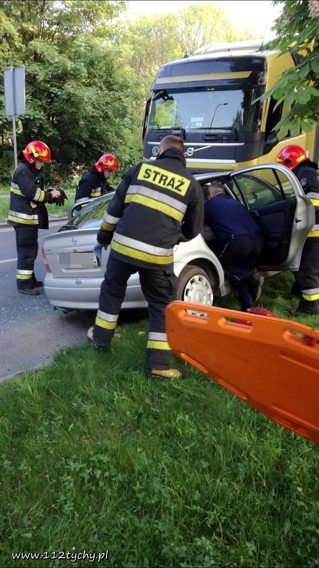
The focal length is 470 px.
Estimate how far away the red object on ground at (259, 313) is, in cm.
406.6
